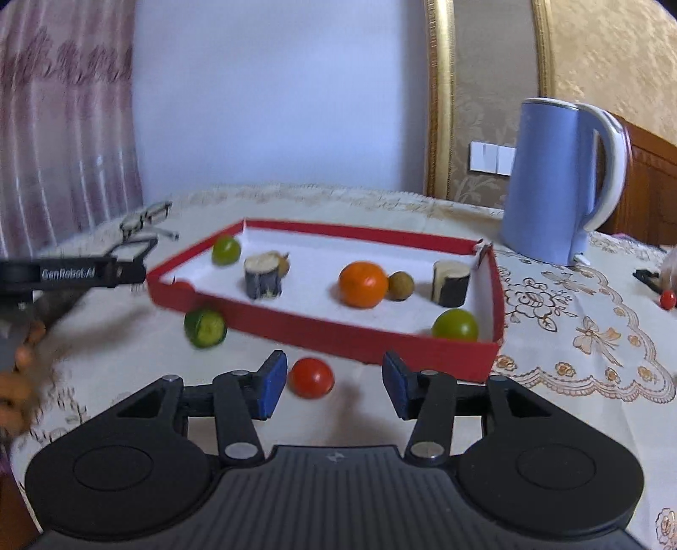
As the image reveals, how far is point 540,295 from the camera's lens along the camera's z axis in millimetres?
289

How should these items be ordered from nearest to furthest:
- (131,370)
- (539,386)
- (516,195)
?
(539,386) → (131,370) → (516,195)

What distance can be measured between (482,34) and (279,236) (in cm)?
89.3

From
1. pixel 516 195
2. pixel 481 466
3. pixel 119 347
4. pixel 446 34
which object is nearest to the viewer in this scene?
pixel 481 466

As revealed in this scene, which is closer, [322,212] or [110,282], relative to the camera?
[110,282]

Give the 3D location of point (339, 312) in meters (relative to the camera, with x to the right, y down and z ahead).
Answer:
(0.004, 0.026, 0.274)

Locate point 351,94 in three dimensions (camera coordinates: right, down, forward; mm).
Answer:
(55, -617, 910)

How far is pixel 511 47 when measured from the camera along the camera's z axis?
645mm

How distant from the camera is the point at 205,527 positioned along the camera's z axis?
3.5 cm

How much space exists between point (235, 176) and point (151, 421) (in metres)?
1.187

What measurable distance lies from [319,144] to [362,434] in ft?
3.323

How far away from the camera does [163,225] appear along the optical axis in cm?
55.1

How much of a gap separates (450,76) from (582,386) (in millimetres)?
890

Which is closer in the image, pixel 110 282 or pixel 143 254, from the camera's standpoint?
pixel 110 282

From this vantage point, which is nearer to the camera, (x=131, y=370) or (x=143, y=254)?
(x=131, y=370)

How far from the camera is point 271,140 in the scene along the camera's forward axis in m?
1.028

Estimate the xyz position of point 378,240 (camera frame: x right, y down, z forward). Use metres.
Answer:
(0.051, -0.050, 0.371)

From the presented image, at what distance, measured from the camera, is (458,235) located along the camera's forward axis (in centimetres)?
46.1

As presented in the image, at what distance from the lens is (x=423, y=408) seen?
0.239ft

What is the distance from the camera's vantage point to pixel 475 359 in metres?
0.184

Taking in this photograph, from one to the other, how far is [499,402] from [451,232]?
1.438ft

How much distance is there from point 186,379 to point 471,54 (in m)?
1.034

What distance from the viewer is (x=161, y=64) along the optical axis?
940 millimetres
